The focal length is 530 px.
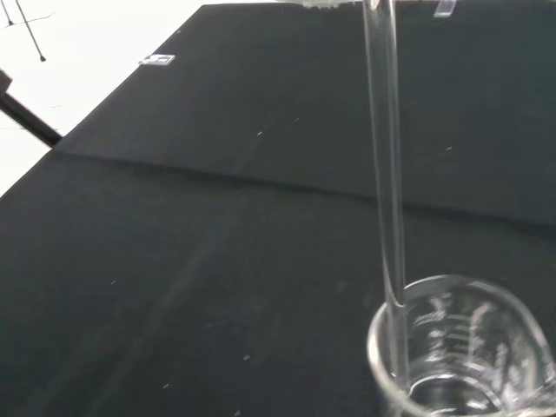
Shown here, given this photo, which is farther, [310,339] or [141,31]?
[141,31]

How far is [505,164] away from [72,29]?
274.2 cm

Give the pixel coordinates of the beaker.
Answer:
(465, 352)

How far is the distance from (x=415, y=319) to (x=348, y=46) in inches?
16.65

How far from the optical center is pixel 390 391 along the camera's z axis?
207 millimetres

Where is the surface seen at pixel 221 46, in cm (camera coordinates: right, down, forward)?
(-7.4, -20.4, 66.5)

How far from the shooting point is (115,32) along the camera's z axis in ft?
8.48

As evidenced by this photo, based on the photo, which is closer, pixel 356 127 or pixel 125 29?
pixel 356 127

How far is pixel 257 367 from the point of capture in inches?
13.23

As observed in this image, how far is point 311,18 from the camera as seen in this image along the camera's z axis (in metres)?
0.67

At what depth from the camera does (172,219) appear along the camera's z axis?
0.45 m

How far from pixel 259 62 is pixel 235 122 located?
0.12 metres

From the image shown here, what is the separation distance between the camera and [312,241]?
15.88 inches

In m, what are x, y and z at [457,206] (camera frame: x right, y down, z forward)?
(0.133, -0.002, 0.400)

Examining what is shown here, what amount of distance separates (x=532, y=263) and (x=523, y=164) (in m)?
0.10

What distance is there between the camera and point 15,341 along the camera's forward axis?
1.280 ft

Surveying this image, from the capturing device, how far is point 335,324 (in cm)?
34.8

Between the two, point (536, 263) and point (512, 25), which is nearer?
point (536, 263)
